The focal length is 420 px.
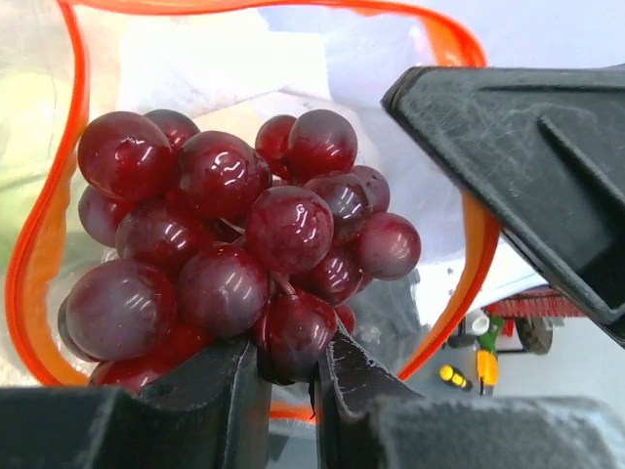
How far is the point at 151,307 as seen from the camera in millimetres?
96

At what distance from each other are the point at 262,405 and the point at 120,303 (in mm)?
40

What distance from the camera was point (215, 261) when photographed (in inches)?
4.00

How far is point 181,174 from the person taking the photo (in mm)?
110

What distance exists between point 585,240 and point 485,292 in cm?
27.3

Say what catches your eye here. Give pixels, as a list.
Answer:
- dark red grapes [233, 244]
- orange-red zipper [44, 234]

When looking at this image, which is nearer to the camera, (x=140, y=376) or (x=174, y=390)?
(x=174, y=390)

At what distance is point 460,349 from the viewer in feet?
2.382

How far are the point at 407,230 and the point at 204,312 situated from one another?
2.41 inches

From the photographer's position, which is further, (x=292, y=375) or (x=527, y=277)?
(x=527, y=277)

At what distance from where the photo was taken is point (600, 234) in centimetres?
11.2

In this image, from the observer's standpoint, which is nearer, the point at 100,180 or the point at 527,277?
the point at 100,180

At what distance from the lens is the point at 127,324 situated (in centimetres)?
9.4

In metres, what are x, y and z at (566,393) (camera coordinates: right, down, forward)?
(1.152, 0.718, 1.878)

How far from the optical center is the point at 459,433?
3.1 centimetres

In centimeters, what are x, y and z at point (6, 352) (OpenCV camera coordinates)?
(-18.8, 7.2, 25.7)

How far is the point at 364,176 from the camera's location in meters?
0.127

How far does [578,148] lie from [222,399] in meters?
0.101
